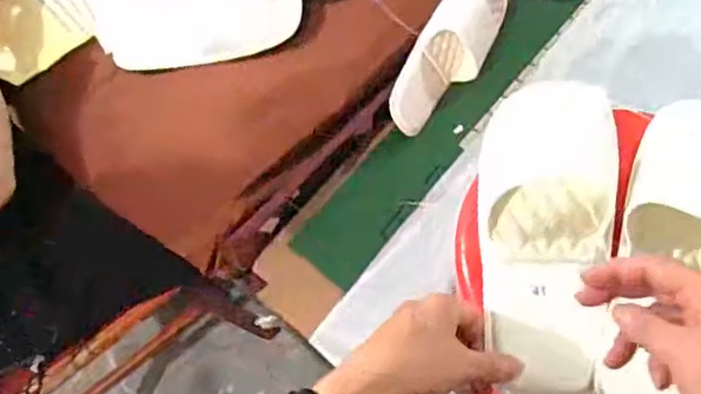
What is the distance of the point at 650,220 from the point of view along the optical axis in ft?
1.58

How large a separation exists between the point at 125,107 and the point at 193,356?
0.85 meters

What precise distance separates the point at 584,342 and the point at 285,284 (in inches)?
18.04

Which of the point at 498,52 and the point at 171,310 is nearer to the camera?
the point at 498,52

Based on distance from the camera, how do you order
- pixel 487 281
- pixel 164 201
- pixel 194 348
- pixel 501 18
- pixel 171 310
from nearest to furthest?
pixel 487 281 < pixel 164 201 < pixel 501 18 < pixel 171 310 < pixel 194 348

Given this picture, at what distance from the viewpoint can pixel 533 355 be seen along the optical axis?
0.48 meters

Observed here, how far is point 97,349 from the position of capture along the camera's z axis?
3.805 ft

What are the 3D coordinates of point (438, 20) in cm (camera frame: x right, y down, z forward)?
(11.1, -22.0, 85.6)

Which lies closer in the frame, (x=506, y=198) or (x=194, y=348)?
(x=506, y=198)

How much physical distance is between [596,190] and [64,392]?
1.07 meters

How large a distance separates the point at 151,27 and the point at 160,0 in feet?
0.16

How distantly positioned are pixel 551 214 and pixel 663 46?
0.47 m

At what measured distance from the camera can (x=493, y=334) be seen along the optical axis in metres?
0.50

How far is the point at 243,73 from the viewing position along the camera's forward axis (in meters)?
0.87

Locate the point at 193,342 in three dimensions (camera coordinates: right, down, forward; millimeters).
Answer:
(-341, 321, 1576)

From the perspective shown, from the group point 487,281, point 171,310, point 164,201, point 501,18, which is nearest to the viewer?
point 487,281

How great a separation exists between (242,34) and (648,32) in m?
0.53

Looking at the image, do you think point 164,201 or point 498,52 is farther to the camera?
point 498,52

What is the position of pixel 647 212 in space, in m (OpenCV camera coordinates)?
(0.216, 0.012, 0.483)

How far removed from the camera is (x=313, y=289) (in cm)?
86.4

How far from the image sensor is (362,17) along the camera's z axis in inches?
34.01

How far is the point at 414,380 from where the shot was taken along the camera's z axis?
42.0 cm

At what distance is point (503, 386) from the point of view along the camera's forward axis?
47.8cm
